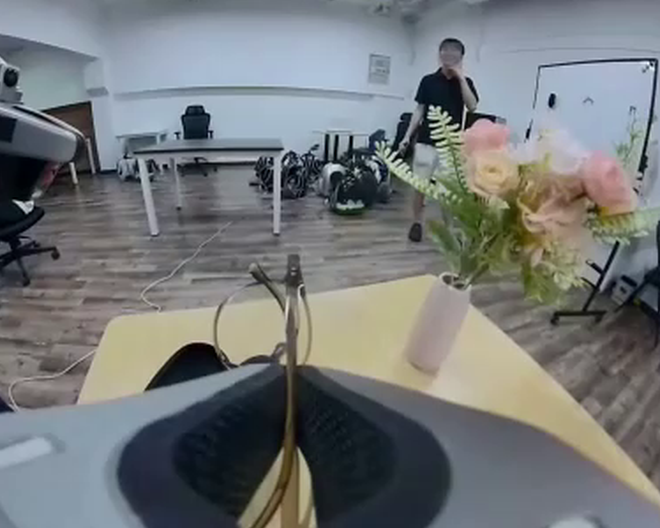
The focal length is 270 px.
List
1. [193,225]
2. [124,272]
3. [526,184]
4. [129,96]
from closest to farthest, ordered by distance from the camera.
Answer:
[526,184] → [124,272] → [193,225] → [129,96]

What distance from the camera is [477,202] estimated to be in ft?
0.644

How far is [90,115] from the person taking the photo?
311.5 cm

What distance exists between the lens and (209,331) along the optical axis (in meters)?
0.370

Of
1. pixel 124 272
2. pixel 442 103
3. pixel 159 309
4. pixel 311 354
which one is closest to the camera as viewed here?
pixel 311 354

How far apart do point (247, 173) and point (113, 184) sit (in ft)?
7.263

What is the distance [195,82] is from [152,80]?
76.0 centimetres

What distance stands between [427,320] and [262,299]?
1.306 metres

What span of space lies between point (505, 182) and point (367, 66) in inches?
216.53

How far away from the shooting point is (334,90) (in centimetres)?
434.2

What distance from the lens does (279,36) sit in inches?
139.61

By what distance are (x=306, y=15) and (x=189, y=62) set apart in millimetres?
2206

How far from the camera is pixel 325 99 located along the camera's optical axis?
438.3 centimetres

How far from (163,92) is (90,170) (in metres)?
2.054

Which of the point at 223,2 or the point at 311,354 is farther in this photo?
the point at 223,2

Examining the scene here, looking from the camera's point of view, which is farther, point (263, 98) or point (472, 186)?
point (263, 98)

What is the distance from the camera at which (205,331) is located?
0.369 metres

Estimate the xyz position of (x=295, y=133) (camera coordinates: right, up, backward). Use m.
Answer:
(-0.598, 2.417, -4.540)

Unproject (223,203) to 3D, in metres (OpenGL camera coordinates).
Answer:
(-1.232, 0.689, -2.866)

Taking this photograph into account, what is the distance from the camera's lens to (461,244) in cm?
26.0

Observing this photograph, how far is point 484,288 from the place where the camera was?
188.9cm

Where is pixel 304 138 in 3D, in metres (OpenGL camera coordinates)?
(-0.441, 2.345, -4.636)

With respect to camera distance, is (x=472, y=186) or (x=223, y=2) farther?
(x=223, y=2)
